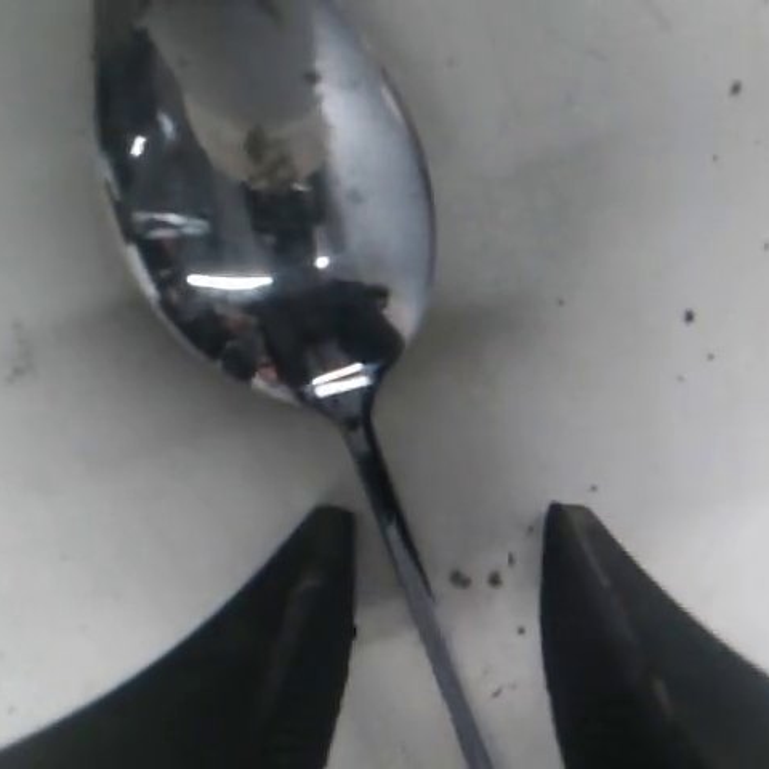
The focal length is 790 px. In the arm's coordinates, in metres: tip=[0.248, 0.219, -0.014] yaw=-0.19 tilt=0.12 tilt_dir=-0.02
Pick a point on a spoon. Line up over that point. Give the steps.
Spoon: pixel (261, 161)
Where the gripper would land: (450, 554)
Offset right in the picture ≈ -0.025 m
Offset up in the picture ≈ 0.059 m
Picture right, in the arm's axes = (cos(yaw), sin(yaw)) = (cos(-0.19), sin(-0.19)) = (0.982, -0.189)
Picture up, in the arm's axes = (-sin(yaw), cos(yaw)) = (0.189, 0.982)
Move = offset right · picture right + offset up · picture up = -0.025 · (0.982, -0.189) + 0.059 · (0.189, 0.982) = (-0.013, 0.063) m
Target = tip + move = (0.248, 0.219) + (-0.013, 0.063) = (0.235, 0.282) m
Length of the move = √((-0.013)² + 0.063²) = 0.064 m
Lined up to begin with (within 0.02 m)? 0.064 ≥ 0.02, so no
